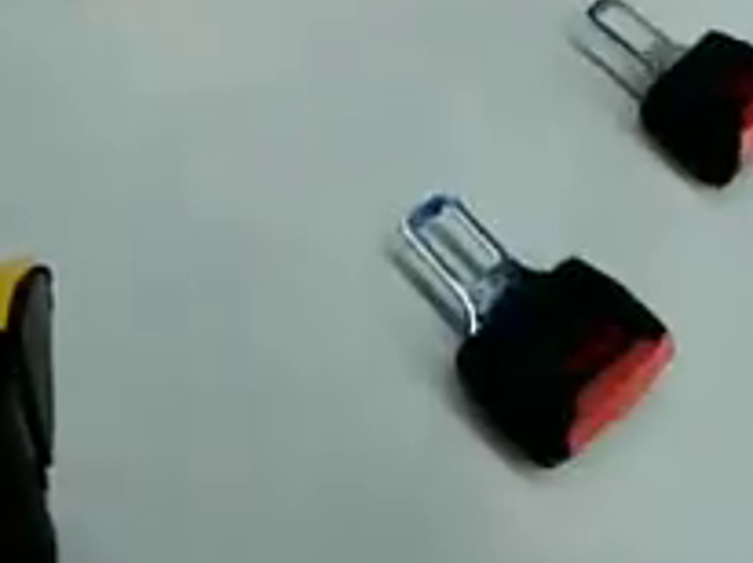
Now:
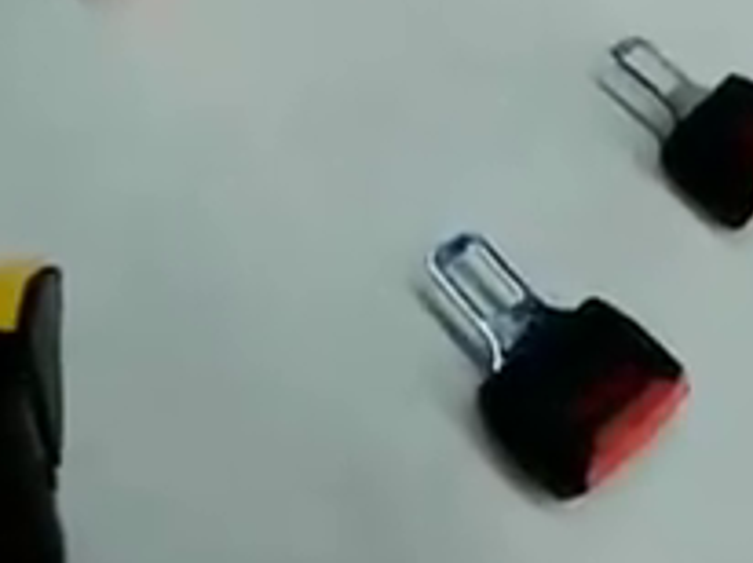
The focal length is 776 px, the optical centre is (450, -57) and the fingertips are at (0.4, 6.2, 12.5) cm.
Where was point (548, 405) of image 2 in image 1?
[528, 370]
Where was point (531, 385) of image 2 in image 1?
[510, 349]
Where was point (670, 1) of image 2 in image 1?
out of view
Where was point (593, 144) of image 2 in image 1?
[570, 104]
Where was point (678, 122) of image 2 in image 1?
[655, 80]
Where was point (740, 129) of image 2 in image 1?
[721, 86]
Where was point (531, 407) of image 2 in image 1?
[511, 372]
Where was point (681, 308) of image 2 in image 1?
[663, 268]
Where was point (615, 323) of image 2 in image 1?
[596, 283]
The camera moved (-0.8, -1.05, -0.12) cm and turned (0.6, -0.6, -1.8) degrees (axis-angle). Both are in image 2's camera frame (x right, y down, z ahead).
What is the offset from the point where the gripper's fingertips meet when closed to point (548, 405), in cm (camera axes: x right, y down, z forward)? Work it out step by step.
In image 1: (528, 370)
Lens distortion: too large to triangulate
Depth by eye ≈ 18.6 cm
Right of the camera ≈ 2.7 cm
Down from the camera ≈ 12.8 cm
From the fingertips = (right, down, depth) - fingertips = (2.7, 12.8, 18.6) - (0.4, 6.2, 12.5) = (2.3, 6.6, 6.1) cm
Between the fingers? no
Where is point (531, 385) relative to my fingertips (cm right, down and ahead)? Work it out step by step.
In image 1: (510, 349)
Lens distortion: too large to triangulate
Depth by eye ≈ 19.1 cm
Right of the camera ≈ 2.3 cm
Down from the camera ≈ 12.4 cm
From the fingertips = (right, down, depth) - fingertips = (2.3, 12.4, 19.1) - (0.4, 6.2, 12.5) = (1.9, 6.2, 6.6) cm
Between the fingers? no
